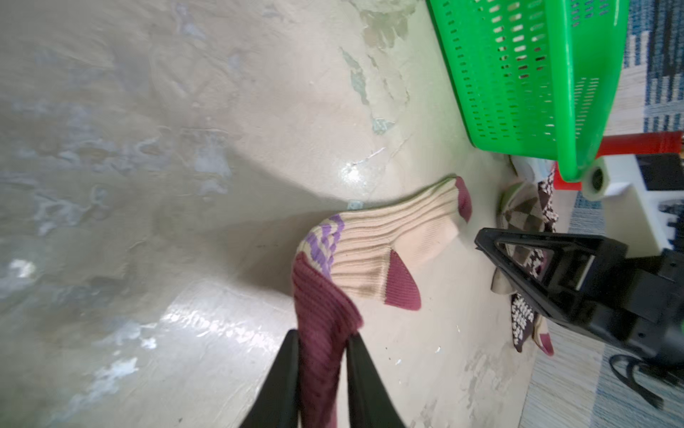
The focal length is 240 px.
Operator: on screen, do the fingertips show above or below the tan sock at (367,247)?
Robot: below
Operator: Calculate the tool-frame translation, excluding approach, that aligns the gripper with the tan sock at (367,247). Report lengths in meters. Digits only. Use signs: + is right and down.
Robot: +0.030, +0.030
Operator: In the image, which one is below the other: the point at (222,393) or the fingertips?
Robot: the point at (222,393)
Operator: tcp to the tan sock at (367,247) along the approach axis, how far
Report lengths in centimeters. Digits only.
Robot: 10.2
